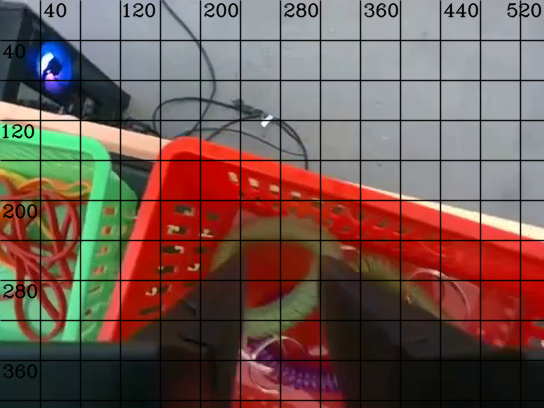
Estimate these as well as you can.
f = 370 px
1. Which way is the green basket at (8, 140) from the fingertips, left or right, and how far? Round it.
That's 9 cm left.
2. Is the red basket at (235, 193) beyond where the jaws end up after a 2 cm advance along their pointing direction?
Yes.
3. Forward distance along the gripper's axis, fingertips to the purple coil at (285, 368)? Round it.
Around 2 cm to go.
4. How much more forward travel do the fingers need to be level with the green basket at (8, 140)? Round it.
Approx. 2 cm.
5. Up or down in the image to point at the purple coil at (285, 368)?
It's down.
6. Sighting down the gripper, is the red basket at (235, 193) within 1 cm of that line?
No.
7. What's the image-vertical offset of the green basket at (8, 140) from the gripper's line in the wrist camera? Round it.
The green basket at (8, 140) is 3 cm up.
